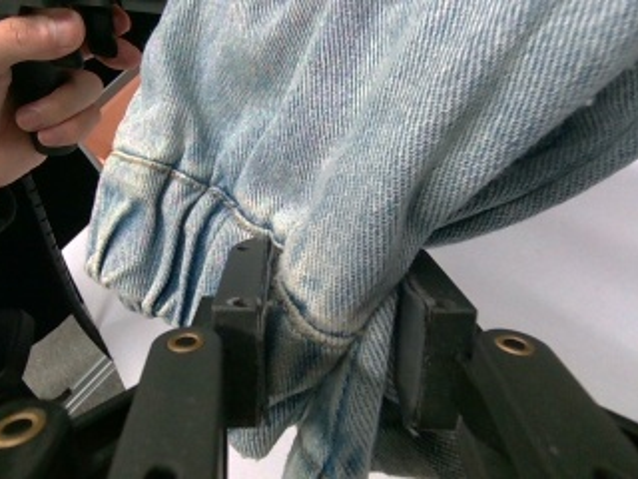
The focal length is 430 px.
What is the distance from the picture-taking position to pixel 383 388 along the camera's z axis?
0.085 m

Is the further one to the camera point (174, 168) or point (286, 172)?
point (174, 168)

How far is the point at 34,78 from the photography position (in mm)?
215

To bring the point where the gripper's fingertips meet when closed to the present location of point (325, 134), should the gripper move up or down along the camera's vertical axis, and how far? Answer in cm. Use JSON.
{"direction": "up", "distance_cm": 2.8}

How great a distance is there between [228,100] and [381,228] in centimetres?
6.4

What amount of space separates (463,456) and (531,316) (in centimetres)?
19.0

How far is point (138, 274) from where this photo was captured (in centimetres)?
13.7

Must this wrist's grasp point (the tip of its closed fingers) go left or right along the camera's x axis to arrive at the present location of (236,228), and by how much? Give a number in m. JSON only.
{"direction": "left", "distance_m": 0.022}

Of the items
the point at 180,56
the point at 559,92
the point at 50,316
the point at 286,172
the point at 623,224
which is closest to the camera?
the point at 559,92

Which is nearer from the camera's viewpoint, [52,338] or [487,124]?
[487,124]

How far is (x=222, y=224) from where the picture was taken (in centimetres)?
12.4

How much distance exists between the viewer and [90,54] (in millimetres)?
219

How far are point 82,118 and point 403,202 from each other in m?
0.230

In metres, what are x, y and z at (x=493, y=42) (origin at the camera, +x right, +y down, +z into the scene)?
(0.025, -0.028, 0.064)

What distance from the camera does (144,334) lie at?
0.357m

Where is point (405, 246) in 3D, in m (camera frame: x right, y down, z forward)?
(0.015, 0.001, 0.080)

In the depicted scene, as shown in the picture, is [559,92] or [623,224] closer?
[559,92]

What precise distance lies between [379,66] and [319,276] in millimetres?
40

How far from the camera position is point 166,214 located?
0.131 metres

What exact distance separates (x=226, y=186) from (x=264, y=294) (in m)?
0.053

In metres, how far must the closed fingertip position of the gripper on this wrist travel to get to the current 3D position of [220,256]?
0.028

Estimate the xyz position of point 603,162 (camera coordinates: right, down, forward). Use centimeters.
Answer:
(5.1, -1.4, 8.2)

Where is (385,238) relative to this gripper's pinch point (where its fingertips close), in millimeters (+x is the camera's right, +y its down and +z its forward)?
(13, -7, -37)

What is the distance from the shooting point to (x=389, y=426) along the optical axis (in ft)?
0.299

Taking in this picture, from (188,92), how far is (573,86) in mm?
95

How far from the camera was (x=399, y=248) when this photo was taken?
79 mm

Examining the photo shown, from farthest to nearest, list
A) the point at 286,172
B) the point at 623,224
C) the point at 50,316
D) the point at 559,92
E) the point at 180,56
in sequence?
the point at 50,316 > the point at 623,224 > the point at 180,56 > the point at 286,172 > the point at 559,92
